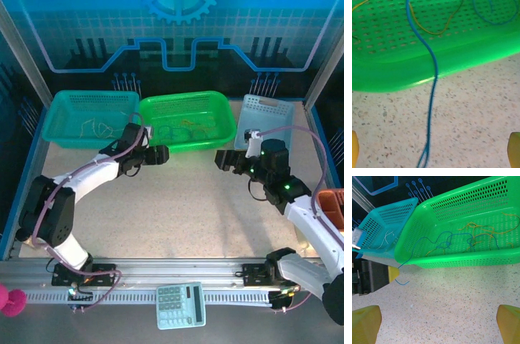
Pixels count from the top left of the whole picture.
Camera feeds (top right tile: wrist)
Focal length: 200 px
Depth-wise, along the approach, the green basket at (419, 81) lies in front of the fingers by 29 mm.
